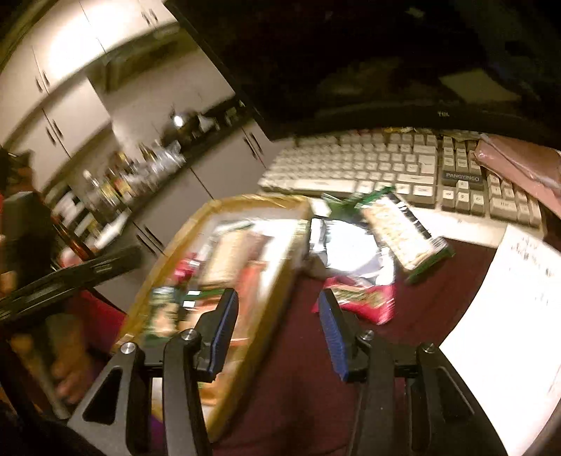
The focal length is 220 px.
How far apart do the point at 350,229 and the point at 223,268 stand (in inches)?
5.05

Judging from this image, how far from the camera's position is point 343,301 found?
165 millimetres

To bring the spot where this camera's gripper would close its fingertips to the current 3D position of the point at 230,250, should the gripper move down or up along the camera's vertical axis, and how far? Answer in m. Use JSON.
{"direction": "up", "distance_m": 0.023}

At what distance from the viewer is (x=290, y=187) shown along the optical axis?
1.035ft

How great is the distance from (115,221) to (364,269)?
1.06 metres

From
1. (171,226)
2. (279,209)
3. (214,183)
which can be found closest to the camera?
(279,209)

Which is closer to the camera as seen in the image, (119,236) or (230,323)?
(230,323)

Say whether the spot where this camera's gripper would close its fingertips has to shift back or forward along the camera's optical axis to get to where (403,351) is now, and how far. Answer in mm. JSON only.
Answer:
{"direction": "back", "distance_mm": 62}

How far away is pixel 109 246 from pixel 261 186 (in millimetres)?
824

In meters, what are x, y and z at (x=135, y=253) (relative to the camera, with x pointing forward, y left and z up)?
(0.145, 0.114, -0.013)

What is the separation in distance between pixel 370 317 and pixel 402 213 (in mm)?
102

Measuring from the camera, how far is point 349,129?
312 mm

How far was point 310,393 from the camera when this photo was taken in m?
0.14

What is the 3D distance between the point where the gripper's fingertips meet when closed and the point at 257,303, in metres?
0.06

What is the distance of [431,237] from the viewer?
0.15m

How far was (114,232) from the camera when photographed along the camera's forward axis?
70.1 cm

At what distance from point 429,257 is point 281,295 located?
0.453ft

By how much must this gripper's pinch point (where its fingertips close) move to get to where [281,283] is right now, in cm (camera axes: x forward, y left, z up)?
(6.5, -0.1, -0.5)

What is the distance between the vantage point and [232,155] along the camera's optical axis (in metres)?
1.08

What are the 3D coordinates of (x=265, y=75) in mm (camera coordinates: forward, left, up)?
(299, 23, 280)

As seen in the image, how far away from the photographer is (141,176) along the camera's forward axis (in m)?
0.85

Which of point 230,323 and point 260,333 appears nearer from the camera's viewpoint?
point 230,323

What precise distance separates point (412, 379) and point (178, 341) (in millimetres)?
92

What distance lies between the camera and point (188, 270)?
0.833 ft

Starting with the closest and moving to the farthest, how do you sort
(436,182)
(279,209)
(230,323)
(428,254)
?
(230,323), (428,254), (436,182), (279,209)

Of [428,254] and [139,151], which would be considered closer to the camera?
[428,254]

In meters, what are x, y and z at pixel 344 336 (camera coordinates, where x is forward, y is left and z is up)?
(0.075, -0.026, -0.039)
